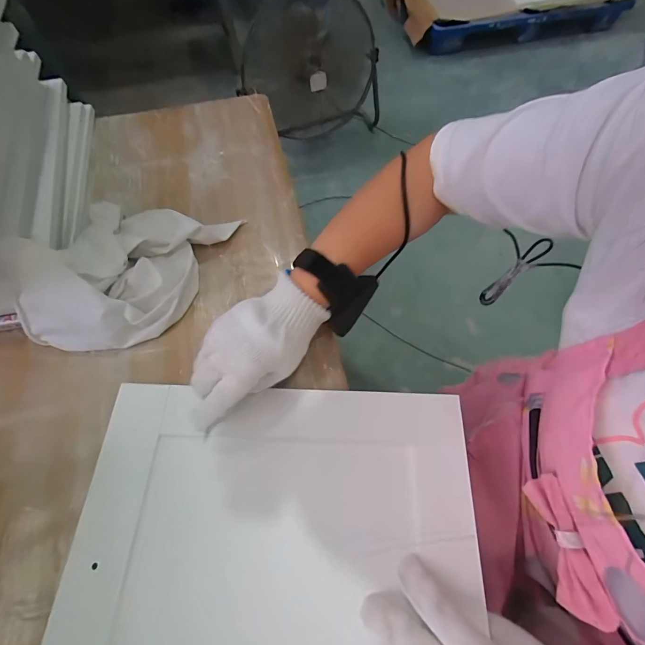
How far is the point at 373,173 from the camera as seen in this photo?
157.8cm

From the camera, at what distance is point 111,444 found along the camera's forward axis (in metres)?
0.341

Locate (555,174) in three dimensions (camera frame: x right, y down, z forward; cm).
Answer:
(17.1, -10.9, 24.9)

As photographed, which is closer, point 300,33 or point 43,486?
point 43,486

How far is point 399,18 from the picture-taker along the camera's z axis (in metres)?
1.899

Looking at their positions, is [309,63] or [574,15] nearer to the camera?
[309,63]

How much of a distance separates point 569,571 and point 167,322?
41.7 centimetres

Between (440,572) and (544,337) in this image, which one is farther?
(544,337)

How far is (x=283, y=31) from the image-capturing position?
4.226 feet

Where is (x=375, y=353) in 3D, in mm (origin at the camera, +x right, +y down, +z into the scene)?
(181, 99, 1205)

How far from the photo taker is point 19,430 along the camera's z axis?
1.189 feet

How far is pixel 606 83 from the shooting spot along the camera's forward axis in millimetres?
211

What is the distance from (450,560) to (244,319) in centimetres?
26.5

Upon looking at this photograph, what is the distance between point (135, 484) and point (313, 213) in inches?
47.31

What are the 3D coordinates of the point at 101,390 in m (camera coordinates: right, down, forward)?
(-0.228, 0.068, 0.383)

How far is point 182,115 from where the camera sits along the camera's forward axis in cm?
53.6

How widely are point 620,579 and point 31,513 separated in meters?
0.455

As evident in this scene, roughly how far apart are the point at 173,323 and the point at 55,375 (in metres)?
0.123

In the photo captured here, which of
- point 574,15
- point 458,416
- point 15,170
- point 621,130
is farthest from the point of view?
point 574,15

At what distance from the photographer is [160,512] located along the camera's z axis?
33.1cm

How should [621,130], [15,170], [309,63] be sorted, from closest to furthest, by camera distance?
[621,130] → [15,170] → [309,63]

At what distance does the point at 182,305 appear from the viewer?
0.406 metres

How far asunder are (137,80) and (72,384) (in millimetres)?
2008
